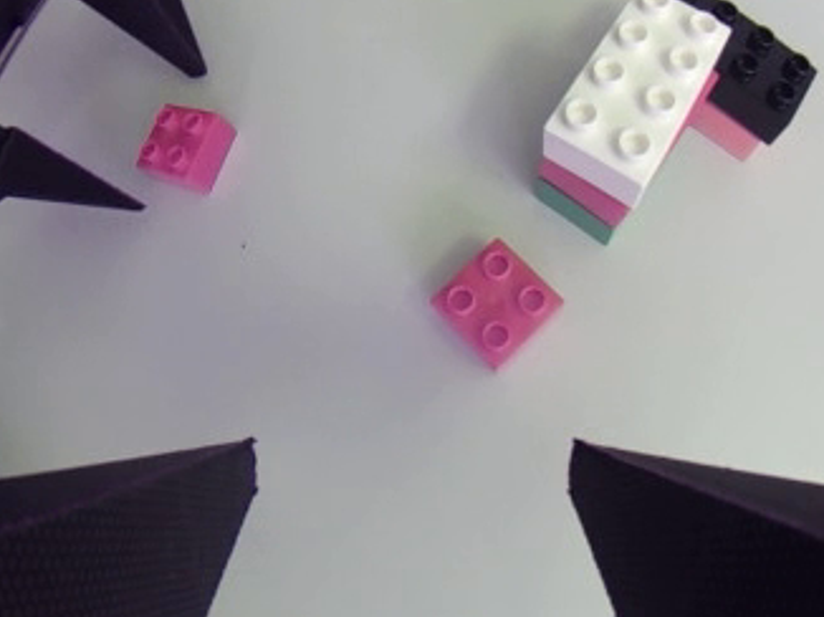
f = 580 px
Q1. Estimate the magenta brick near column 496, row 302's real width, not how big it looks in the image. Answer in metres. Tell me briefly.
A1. The magenta brick near column 496, row 302 is roughly 0.031 metres across.

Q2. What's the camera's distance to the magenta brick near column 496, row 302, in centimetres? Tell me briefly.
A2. Looking through the camera, the magenta brick near column 496, row 302 is about 19.0 centimetres away.

